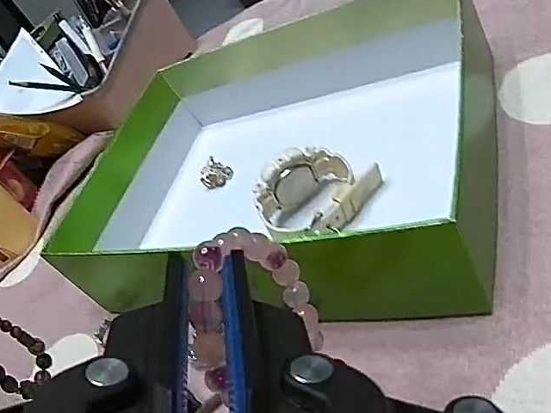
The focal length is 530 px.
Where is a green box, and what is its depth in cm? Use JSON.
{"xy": [386, 80], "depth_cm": 38.7}
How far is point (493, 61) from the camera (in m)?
0.33
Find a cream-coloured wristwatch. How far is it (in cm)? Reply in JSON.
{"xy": [294, 176], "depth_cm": 32.8}
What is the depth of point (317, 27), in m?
0.38
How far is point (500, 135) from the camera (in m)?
0.28
